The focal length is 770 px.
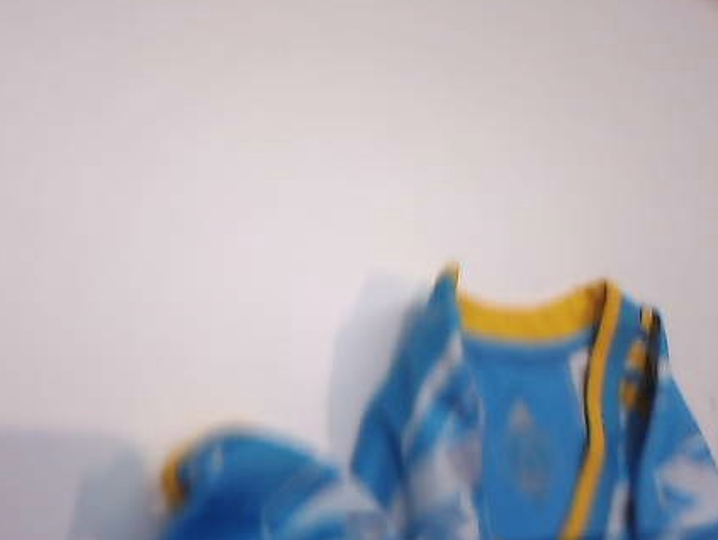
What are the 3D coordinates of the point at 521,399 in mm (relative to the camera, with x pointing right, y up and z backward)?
(74, -59, -347)

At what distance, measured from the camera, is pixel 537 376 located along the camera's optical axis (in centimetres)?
35.8

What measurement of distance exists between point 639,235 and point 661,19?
218 mm

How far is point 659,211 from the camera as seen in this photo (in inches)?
18.79

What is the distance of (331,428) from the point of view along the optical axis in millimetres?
282

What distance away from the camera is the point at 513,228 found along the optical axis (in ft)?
1.276

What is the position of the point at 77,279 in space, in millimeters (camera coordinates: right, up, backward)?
(-91, -3, -250)

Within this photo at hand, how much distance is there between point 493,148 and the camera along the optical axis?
404 millimetres

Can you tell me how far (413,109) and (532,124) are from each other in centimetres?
8.8

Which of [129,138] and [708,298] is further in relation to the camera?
[708,298]

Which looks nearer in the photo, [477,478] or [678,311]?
[477,478]

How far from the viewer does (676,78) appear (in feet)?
1.841

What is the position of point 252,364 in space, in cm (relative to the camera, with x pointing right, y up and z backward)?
(-3.8, -3.4, -27.4)

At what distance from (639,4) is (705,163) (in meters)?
0.129

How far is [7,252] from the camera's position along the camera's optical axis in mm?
241

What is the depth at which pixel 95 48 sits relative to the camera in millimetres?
289

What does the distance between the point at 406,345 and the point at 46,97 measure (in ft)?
0.537

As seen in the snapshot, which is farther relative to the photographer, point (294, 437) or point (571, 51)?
point (571, 51)

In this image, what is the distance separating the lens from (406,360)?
0.312 meters

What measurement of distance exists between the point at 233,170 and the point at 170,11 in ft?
0.237

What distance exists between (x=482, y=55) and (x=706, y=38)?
0.936 ft
